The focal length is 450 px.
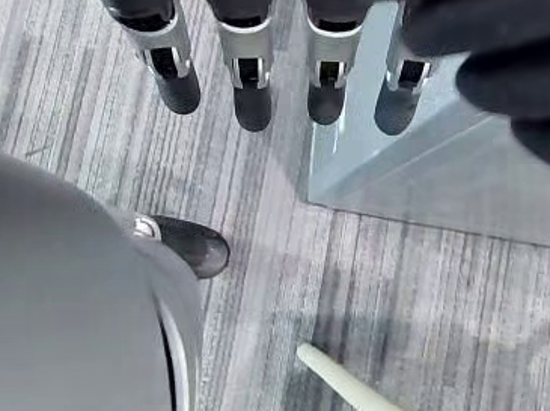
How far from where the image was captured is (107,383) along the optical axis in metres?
0.139

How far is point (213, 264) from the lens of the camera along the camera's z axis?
1.747ft

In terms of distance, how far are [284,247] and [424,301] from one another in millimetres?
201

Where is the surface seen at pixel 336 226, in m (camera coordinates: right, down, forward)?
(0.081, 0.027, 0.588)

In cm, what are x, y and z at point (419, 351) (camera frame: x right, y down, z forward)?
(19.0, 19.1, 58.0)

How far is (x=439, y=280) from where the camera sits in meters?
0.594

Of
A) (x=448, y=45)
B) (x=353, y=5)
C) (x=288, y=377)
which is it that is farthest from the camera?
(x=288, y=377)

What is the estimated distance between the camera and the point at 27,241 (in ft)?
0.398

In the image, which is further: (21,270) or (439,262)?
(439,262)

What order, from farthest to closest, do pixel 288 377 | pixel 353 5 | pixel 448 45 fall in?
pixel 288 377
pixel 353 5
pixel 448 45

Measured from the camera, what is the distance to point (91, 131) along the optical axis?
564 millimetres

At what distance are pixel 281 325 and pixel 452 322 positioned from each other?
0.758 feet

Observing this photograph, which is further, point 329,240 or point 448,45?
point 329,240

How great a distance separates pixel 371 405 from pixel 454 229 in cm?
31.9

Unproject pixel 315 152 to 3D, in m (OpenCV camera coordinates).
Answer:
(0.052, -0.067, 0.573)

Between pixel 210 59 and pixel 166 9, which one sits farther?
pixel 210 59

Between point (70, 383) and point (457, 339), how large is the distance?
565 millimetres

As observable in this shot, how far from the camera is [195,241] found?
509 millimetres

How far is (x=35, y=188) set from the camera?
0.139 meters

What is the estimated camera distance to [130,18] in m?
0.113

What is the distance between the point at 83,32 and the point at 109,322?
1.721 ft

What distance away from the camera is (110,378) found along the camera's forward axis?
14.1cm

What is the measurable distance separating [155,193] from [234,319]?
179 mm
